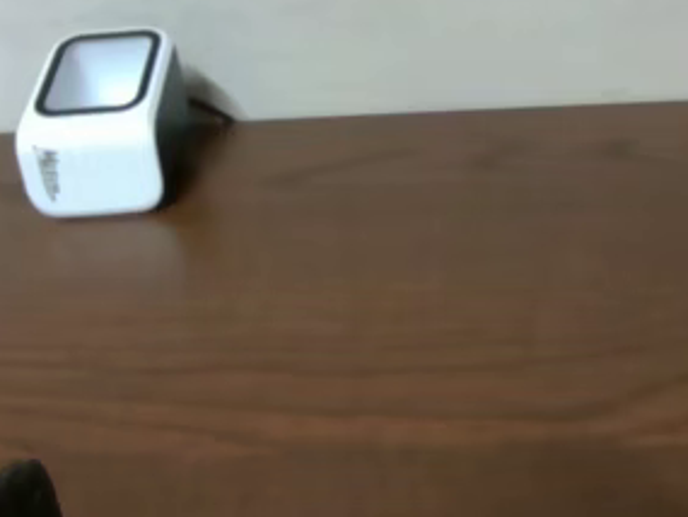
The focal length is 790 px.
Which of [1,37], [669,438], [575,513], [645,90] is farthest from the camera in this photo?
[1,37]

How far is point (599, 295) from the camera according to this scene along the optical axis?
0.38m

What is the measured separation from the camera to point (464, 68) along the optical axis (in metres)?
0.58

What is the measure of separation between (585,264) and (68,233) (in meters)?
0.32

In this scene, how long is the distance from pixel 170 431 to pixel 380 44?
34.3 centimetres

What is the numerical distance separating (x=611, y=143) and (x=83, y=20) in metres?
0.40

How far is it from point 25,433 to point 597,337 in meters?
0.26

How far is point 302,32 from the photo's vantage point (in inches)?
22.98

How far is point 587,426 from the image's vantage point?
1.024 ft

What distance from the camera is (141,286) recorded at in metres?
0.45

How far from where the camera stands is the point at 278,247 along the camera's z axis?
462 mm

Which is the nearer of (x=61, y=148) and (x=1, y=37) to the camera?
(x=61, y=148)

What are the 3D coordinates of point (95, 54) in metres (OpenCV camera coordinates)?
(-0.163, -0.136, 0.541)

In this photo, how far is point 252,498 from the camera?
30.9 centimetres

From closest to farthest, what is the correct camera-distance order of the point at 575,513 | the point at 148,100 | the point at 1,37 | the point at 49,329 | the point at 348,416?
1. the point at 575,513
2. the point at 348,416
3. the point at 49,329
4. the point at 148,100
5. the point at 1,37

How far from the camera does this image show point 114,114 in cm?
49.8

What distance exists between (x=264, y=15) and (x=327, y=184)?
0.15 metres

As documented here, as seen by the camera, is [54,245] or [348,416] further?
[54,245]

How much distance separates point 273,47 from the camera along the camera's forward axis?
0.59 metres

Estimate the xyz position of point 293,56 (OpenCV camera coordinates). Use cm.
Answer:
(-3.6, -15.2, 59.5)

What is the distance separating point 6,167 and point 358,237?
0.982 ft

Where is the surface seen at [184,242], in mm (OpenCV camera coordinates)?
(-93, -10, 481)

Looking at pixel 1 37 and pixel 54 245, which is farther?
pixel 1 37
